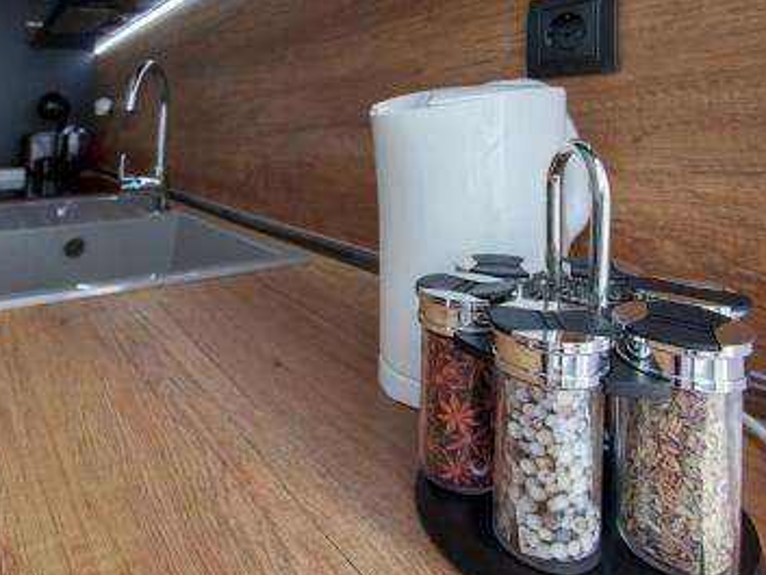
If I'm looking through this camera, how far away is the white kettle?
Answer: 413 mm.
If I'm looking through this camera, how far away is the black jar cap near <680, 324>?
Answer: 285 mm.
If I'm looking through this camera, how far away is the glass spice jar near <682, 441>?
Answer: 279 mm.
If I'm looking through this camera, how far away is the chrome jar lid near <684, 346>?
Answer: 265 mm.
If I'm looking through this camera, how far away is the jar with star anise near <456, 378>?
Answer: 350 mm.
